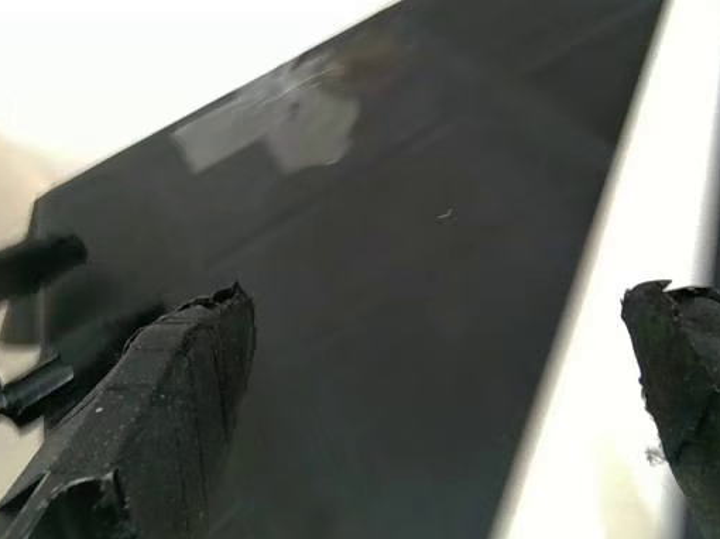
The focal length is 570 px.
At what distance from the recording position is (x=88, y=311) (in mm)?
295

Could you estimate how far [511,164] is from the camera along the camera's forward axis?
274mm

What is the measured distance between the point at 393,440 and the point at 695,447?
138 millimetres

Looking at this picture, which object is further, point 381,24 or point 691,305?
point 381,24

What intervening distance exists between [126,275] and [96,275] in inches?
0.79

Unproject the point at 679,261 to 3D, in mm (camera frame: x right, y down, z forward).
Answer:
(105, -2, 182)

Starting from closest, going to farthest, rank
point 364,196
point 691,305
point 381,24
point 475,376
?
point 691,305, point 475,376, point 364,196, point 381,24

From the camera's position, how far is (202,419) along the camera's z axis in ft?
0.265

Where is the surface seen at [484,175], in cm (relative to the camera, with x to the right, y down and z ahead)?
(6.1, -4.6, 27.6)

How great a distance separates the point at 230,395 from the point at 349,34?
0.375m

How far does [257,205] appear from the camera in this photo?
0.318 metres

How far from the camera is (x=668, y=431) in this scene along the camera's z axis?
0.084 meters

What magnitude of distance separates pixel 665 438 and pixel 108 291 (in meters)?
0.280

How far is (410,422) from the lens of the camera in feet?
0.682

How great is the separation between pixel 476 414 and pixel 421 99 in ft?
0.645

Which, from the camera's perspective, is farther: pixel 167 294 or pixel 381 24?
pixel 381 24

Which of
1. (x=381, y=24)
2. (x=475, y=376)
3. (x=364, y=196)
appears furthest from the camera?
(x=381, y=24)

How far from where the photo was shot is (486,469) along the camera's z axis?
0.190 m

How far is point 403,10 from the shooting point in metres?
0.408

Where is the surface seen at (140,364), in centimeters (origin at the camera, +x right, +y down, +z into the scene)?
(-2.8, 1.2, 7.5)

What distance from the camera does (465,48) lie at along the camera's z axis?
347mm

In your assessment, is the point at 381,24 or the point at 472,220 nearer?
the point at 472,220

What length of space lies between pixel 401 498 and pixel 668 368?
13.0 cm
